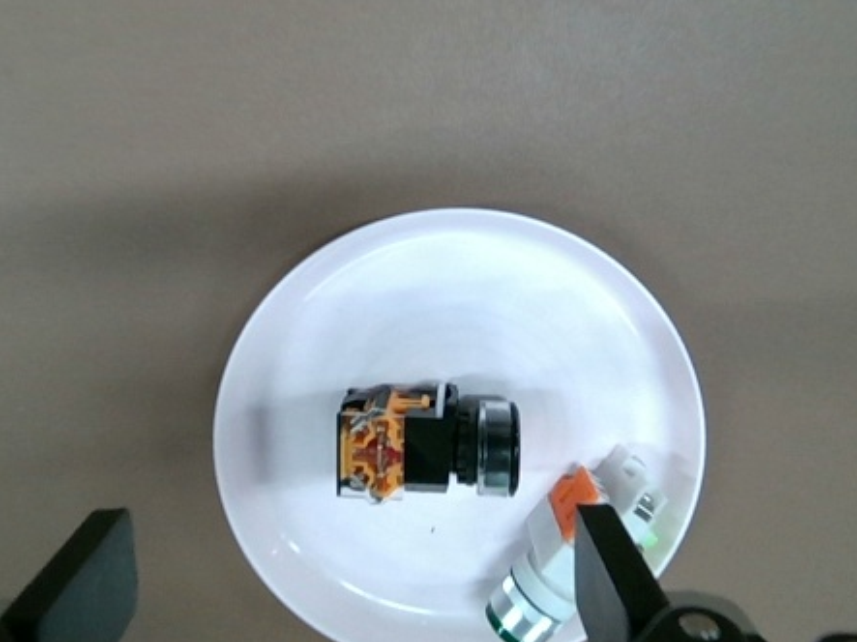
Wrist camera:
Give the straight-line distance between the pink plate seen at column 440, row 283 and the tool tip.
Approx. 0.136 m
